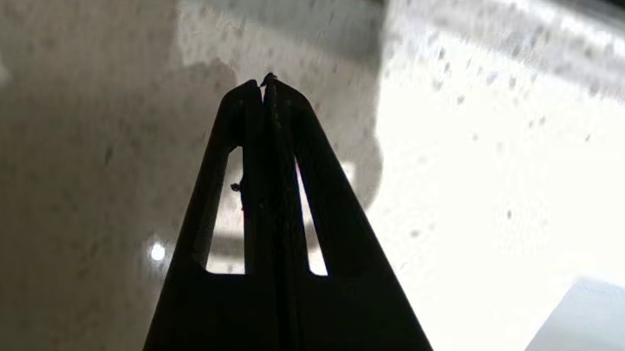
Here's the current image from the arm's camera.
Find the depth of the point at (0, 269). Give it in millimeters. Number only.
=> 184
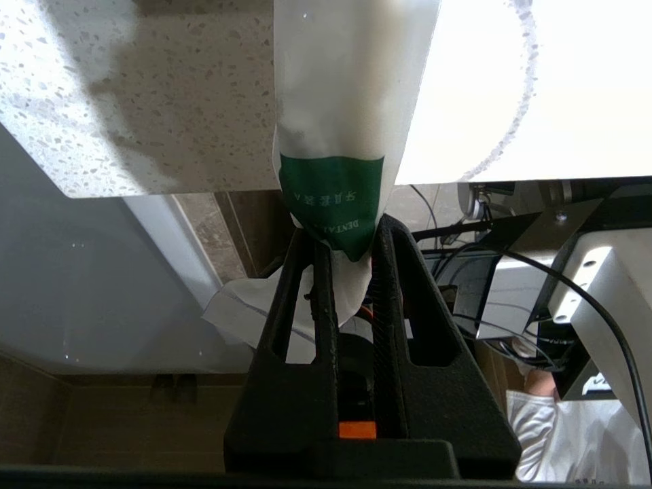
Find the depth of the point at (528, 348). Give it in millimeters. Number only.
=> 522
